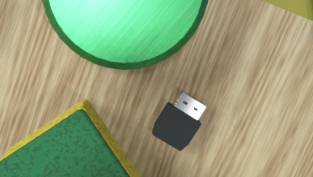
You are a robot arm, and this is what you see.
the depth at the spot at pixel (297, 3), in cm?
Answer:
Approx. 23.5 cm.
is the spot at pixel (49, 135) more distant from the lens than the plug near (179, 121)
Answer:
No.
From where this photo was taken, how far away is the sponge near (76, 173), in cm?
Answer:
Approx. 20.2 cm.
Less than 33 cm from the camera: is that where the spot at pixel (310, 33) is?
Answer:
Yes.
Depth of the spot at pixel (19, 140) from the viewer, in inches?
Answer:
Approx. 9.1 in.
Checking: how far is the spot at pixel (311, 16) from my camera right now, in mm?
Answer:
Approx. 237 mm.
